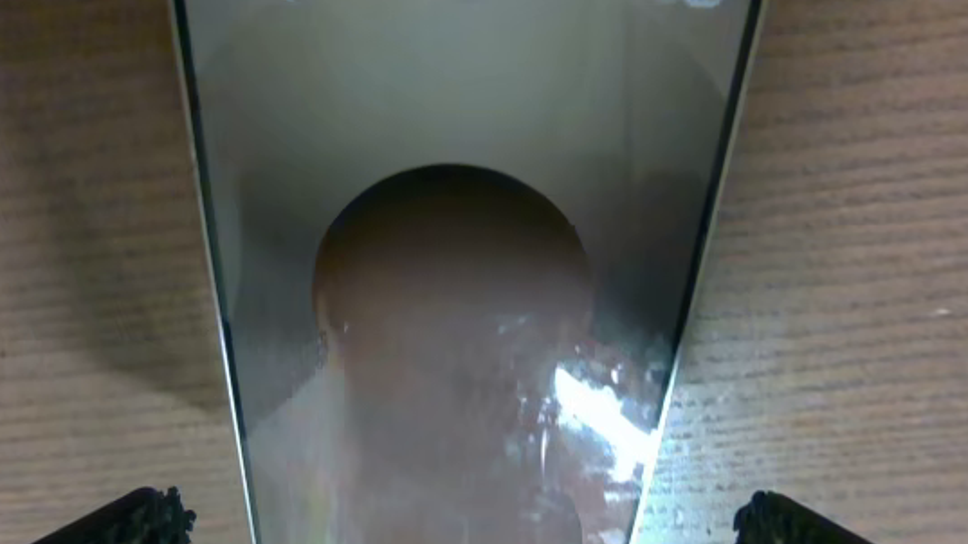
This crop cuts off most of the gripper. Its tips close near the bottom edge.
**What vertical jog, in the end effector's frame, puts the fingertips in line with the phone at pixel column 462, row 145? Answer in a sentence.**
The up/down move of the end effector in its own frame that lines it up with the phone at pixel column 462, row 145 is 2in up.

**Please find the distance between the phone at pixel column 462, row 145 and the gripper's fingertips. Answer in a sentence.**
Distance from the claw tips to the phone at pixel column 462, row 145 is estimated at 2in.

